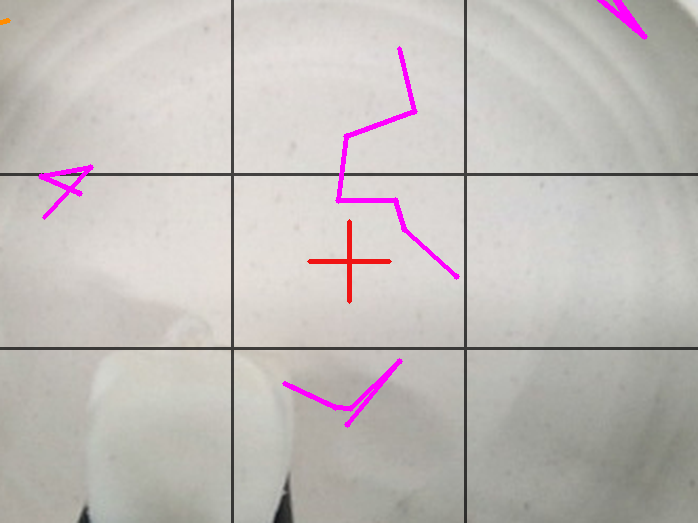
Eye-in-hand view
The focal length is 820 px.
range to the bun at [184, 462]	5.0 inches
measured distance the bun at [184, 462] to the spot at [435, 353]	3.1 inches
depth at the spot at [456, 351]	7.5 inches
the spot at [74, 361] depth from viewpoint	7.3 inches
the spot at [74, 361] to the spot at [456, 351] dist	3.5 inches
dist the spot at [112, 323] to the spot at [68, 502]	1.8 inches
